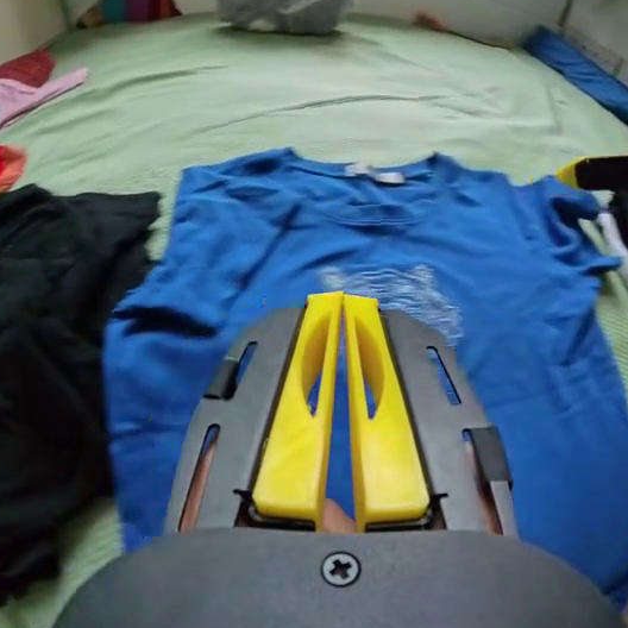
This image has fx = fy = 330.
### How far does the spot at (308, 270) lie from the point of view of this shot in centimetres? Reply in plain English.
From the lens, the spot at (308, 270) is about 35.0cm away.

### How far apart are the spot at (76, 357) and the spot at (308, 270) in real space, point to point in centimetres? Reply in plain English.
As the crow flies, the spot at (76, 357) to the spot at (308, 270) is 24.1cm.

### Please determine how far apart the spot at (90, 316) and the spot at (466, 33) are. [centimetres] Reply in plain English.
Between the spot at (90, 316) and the spot at (466, 33), the distance is 190.7cm.

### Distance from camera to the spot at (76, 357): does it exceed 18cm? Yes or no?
yes

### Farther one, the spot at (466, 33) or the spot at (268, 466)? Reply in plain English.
Seen from the camera, of the spot at (466, 33) and the spot at (268, 466) the further one is the spot at (466, 33).

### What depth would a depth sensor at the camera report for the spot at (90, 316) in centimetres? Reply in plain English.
Relative to the camera, the spot at (90, 316) sits at a depth of 27.8cm.

